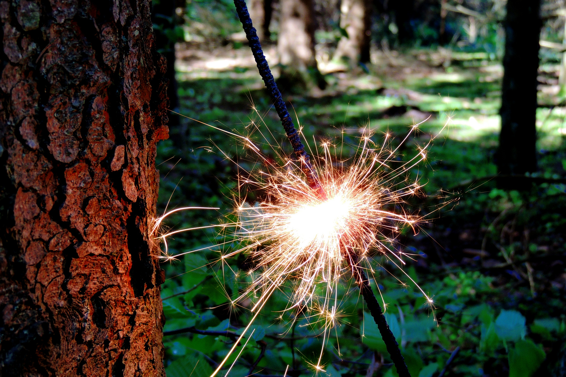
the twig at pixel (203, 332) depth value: 657 mm
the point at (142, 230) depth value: 522 mm
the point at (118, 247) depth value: 503 mm
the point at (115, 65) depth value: 478 mm
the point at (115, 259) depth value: 502 mm
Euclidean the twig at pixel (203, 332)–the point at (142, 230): 202 mm
